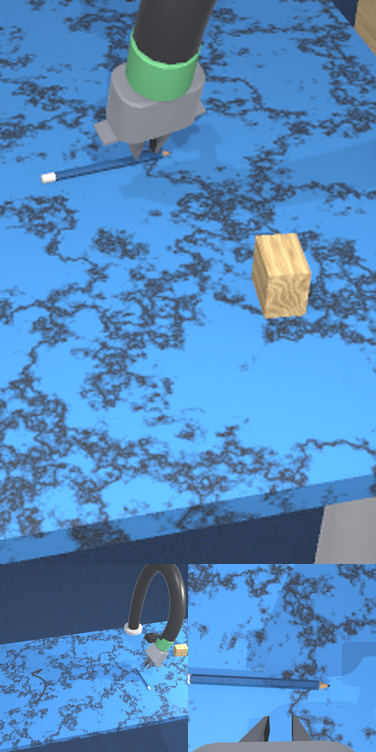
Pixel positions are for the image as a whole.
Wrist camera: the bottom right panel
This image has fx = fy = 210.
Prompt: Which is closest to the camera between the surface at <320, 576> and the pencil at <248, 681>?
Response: the pencil at <248, 681>

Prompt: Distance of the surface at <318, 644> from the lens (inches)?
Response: approx. 7.7 inches

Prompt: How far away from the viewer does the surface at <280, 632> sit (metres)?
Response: approx. 0.197 metres

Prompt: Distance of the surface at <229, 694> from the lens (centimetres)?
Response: approx. 18.2 centimetres

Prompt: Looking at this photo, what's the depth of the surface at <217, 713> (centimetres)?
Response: approx. 17.9 centimetres

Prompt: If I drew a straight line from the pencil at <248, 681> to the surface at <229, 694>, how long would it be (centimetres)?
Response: approx. 2.1 centimetres

